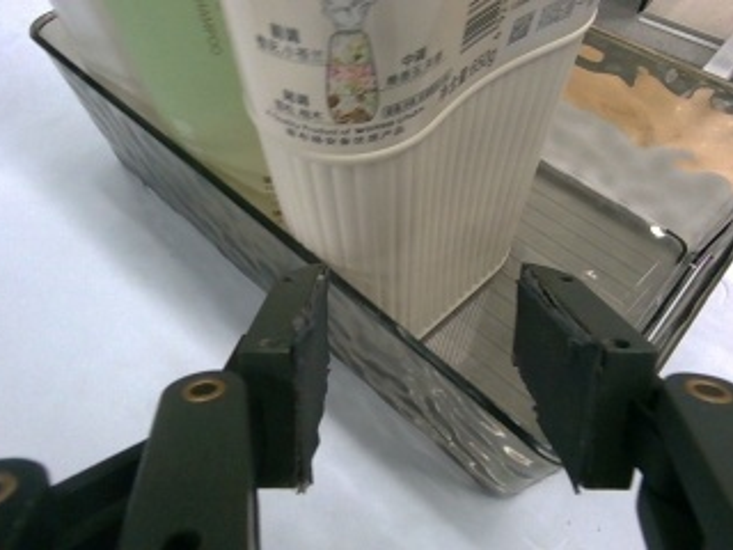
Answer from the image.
(1) Let me know the depth of the spot at (145, 218). In cm, please.
Solution: 25.1cm
(2) Let me know the depth of the spot at (330, 399). In cm, please.
Solution: 19.9cm
(3) Let me know the depth of the spot at (8, 79). In cm, please.
Solution: 31.3cm
(4) Let me know the depth of the spot at (555, 255). In cm, please.
Solution: 22.9cm
(5) Let me know the depth of the spot at (479, 163). In cm, please.
Solution: 14.4cm
(6) Let me know the depth of the spot at (46, 354). In cm, please.
Solution: 21.5cm
(7) Is the spot at (647, 216) less than 50cm out from the lens?
Solution: Yes
